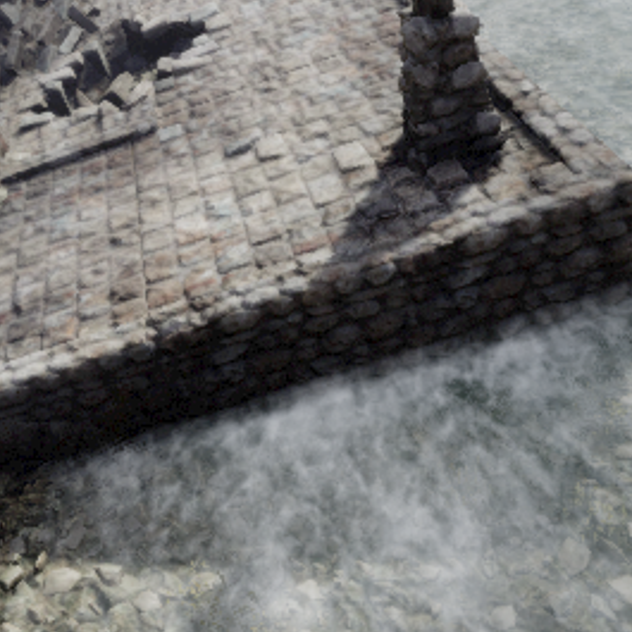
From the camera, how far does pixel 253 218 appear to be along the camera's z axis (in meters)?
7.05

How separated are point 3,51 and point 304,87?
5808 mm

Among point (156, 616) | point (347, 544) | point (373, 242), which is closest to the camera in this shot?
point (156, 616)

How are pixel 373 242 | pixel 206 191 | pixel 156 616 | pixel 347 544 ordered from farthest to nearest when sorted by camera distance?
pixel 206 191 > pixel 373 242 > pixel 347 544 > pixel 156 616

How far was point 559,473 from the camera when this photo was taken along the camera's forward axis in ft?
20.9

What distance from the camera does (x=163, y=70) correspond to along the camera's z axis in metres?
10.6

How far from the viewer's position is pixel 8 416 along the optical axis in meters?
6.16

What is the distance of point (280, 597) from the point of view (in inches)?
226

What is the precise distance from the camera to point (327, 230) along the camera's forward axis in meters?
6.67

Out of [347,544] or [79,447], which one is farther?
[79,447]

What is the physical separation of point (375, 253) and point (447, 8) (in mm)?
2079

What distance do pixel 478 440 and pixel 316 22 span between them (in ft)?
19.6

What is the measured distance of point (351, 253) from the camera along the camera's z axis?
6201 millimetres

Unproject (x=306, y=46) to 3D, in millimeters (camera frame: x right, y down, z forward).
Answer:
(-161, -3362, 9421)

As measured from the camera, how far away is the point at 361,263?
6.09 m

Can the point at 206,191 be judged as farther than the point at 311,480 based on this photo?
Yes

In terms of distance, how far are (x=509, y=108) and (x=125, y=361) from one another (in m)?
4.22

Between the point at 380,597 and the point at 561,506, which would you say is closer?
the point at 380,597

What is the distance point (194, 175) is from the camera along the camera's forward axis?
25.7 feet

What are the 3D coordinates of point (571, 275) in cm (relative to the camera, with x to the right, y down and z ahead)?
(203, -35, 658)

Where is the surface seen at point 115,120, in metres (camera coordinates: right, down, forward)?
(-2.48, -2.40, 9.00)

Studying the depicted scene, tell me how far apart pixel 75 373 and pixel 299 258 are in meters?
2.09

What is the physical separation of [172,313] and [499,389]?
116 inches
